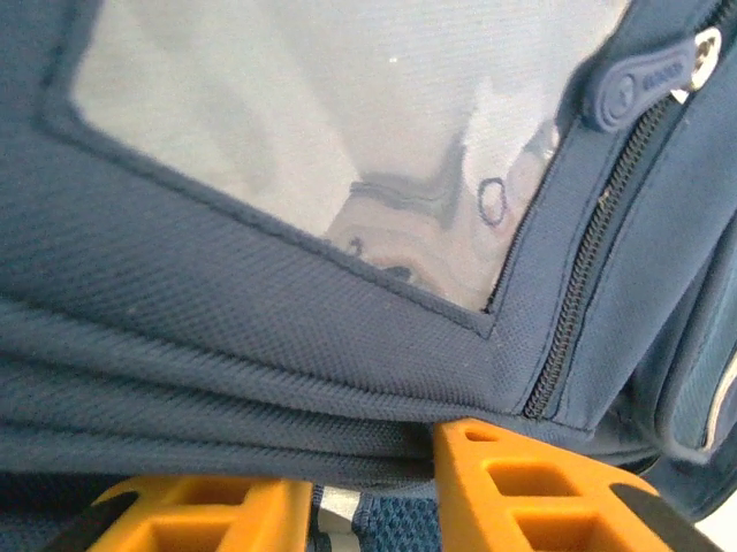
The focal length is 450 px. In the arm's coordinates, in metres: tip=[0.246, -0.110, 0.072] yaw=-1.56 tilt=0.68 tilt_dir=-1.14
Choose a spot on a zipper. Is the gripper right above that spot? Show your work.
Zipper: at (574, 313)
Spot straight below the gripper: (373, 443)
Error right in the image ≈ 0.053 m
Error up in the image ≈ 0.020 m
Image right, in the arm's axes = (cos(yaw), sin(yaw)) = (cos(-1.56), sin(-1.56)) = (0.011, -1.000)
Image up, in the arm's axes = (-sin(yaw), cos(yaw)) = (1.000, 0.011)
Move = error right × image right + error up × image up = 0.053 × (0.011, -1.000) + 0.020 × (1.000, 0.011) = (0.021, -0.053) m
Target = tip + move = (0.246, -0.110) + (0.021, -0.053) = (0.267, -0.163) m
Distance to move = √(0.021² + (-0.053)²) = 0.057 m
Lined up (within 0.02 m)? 0.057 ≥ 0.02, so no
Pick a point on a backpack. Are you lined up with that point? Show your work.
Backpack: at (518, 269)
Spot straight below the gripper: (373, 443)
Error right in the image ≈ 0.034 m
Error up in the image ≈ 0.034 m
Image right, in the arm's axes = (cos(yaw), sin(yaw)) = (cos(-1.56), sin(-1.56)) = (0.011, -1.000)
Image up, in the arm's axes = (-sin(yaw), cos(yaw)) = (1.000, 0.011)
Move = error right × image right + error up × image up = 0.034 × (0.011, -1.000) + 0.034 × (1.000, 0.011) = (0.034, -0.034) m
Target = tip + move = (0.246, -0.110) + (0.034, -0.034) = (0.280, -0.144) m
Distance to move = √(0.034² + (-0.034)²) = 0.048 m
Lined up (within 0.02 m)? 0.048 ≥ 0.02, so no
